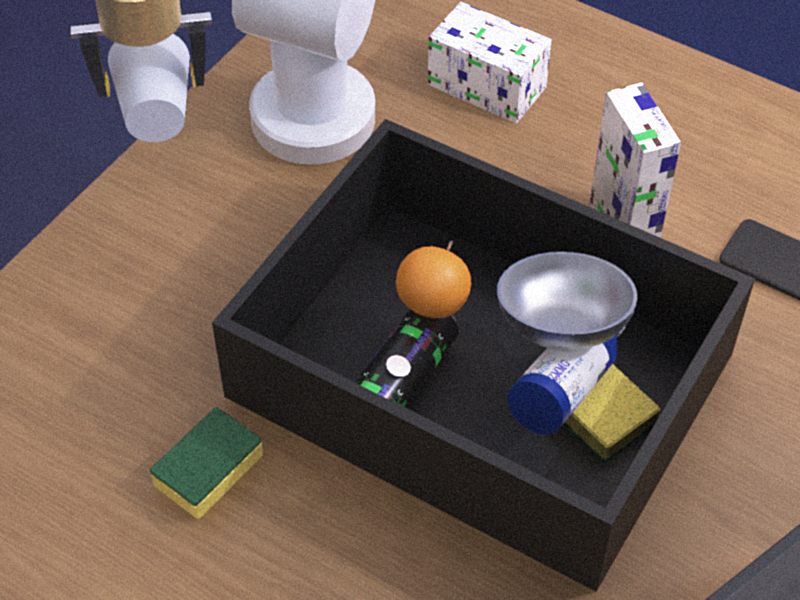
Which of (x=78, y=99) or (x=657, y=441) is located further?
(x=78, y=99)

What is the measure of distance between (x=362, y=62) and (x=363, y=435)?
55.2cm

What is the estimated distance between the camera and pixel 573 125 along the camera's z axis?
1.65 metres

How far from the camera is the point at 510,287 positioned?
4.505 ft

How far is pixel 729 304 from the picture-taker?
1345 millimetres

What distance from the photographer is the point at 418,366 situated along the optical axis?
4.566ft

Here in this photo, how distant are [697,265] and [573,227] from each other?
129 millimetres

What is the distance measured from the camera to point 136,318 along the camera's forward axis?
4.873 ft

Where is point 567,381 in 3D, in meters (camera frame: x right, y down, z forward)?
(0.149, 0.072, 1.313)

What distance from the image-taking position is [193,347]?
1.46 metres

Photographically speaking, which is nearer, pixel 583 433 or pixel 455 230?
pixel 583 433

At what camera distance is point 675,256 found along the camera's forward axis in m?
1.38

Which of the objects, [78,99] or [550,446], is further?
[78,99]

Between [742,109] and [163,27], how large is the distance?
2.497 ft

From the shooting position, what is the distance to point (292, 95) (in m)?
1.57

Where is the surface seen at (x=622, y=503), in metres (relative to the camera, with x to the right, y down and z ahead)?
(0.183, 0.168, 1.218)

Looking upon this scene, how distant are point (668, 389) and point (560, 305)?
0.14 meters
